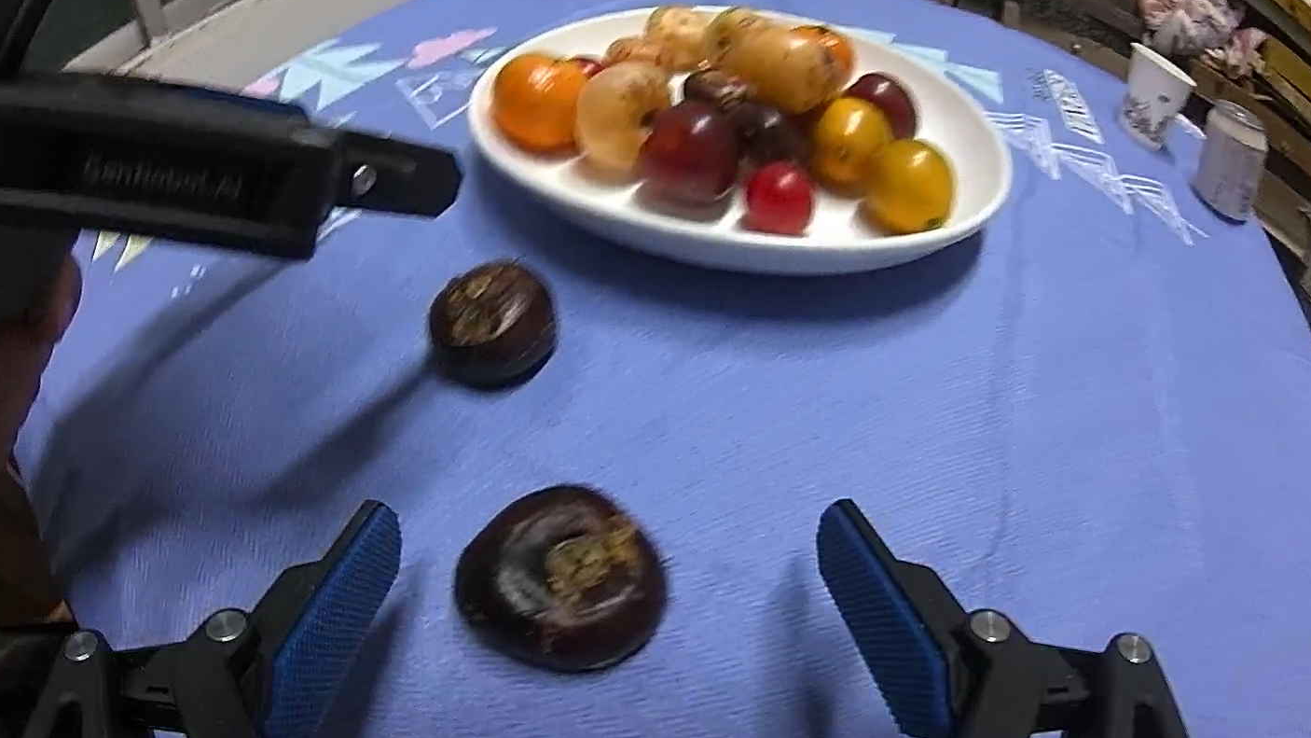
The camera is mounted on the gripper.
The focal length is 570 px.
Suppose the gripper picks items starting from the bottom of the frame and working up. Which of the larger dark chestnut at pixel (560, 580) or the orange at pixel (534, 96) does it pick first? the larger dark chestnut
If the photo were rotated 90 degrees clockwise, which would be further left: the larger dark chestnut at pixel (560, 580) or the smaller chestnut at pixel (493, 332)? the larger dark chestnut
